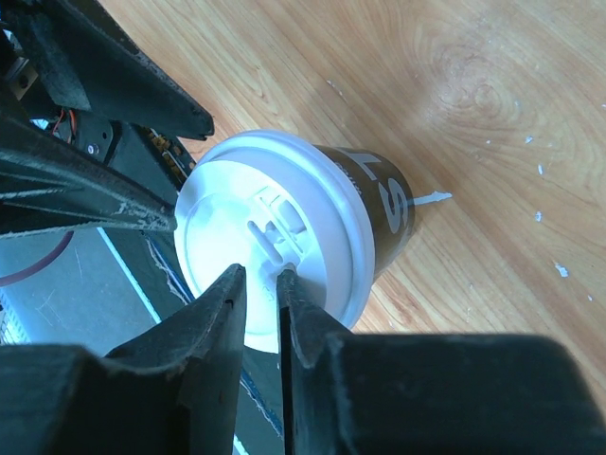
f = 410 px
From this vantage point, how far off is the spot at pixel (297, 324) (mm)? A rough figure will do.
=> 91
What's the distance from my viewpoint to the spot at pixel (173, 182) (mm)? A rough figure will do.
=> 333
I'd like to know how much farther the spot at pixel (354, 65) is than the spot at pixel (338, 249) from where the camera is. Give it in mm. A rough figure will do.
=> 90
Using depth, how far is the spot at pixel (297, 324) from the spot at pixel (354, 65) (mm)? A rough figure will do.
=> 173
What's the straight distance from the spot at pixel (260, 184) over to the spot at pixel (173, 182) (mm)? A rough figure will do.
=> 220
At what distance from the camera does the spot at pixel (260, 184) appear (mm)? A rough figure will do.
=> 135
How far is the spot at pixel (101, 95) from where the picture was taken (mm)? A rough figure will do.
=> 163
